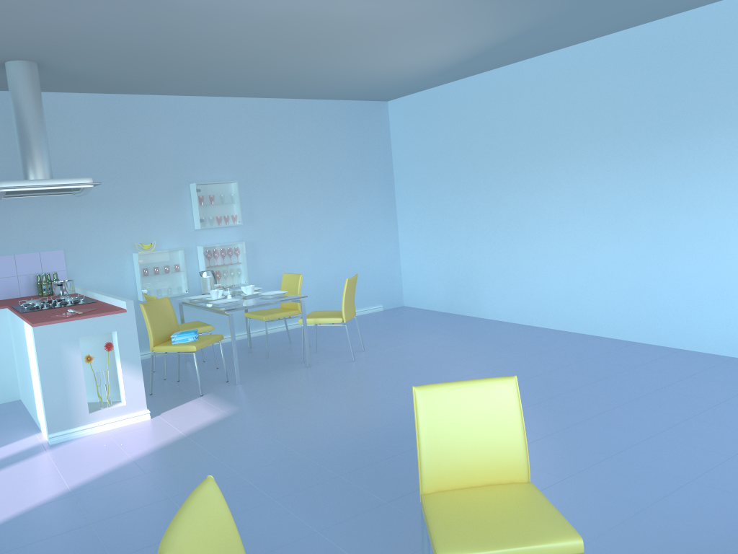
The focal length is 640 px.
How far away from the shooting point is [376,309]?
773 centimetres

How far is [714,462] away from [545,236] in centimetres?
321

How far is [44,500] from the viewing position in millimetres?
3103

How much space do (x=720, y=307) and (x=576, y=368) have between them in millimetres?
1113

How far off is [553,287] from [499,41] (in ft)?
7.27

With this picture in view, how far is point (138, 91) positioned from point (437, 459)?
508cm

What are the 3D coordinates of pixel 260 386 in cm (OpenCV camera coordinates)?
(-82, 83, 483)

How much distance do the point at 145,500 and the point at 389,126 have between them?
223 inches

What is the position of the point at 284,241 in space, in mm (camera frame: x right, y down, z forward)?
(-925, -390, 6983)

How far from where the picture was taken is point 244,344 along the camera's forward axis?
645 centimetres

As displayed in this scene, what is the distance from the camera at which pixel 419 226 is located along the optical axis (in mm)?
7496

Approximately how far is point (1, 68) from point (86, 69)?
572 millimetres

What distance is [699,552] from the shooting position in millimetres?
2220

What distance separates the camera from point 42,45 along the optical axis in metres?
4.17

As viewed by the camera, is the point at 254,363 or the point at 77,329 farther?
the point at 254,363

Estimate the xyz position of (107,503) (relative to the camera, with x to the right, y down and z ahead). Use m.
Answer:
(-1.23, 1.07, 3.01)

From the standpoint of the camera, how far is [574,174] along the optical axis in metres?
5.50

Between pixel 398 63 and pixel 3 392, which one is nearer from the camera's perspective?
pixel 3 392

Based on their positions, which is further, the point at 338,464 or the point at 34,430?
the point at 34,430

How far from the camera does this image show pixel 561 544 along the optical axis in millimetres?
1667

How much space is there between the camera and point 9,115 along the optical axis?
5.43m

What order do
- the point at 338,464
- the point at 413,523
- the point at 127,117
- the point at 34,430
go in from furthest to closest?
the point at 127,117
the point at 34,430
the point at 338,464
the point at 413,523

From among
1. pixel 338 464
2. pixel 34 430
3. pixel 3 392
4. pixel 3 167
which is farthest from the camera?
pixel 3 167
